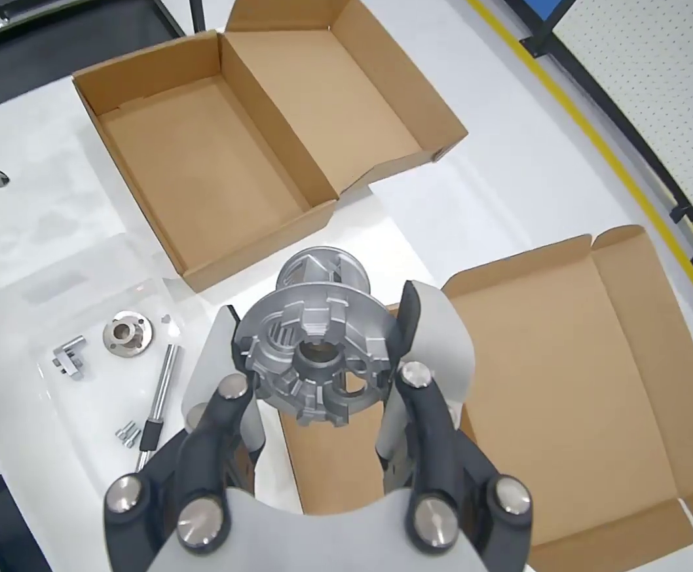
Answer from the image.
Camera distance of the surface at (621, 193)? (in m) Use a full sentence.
The z-distance from the camera to the surface at (621, 193) is 1.477 m.
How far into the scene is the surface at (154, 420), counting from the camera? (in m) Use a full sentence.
The distance between the lens and the surface at (154, 420) is 0.342 m.
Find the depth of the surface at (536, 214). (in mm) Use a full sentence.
The surface at (536, 214) sits 1299 mm from the camera.
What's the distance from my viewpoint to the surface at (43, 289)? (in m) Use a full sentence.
The surface at (43, 289) has a depth from the camera of 0.308 m.
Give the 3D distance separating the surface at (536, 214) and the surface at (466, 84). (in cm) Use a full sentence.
Measured point to point, the surface at (536, 214) and the surface at (466, 84) are 66.4 cm apart.
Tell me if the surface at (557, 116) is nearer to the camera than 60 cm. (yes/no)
No.
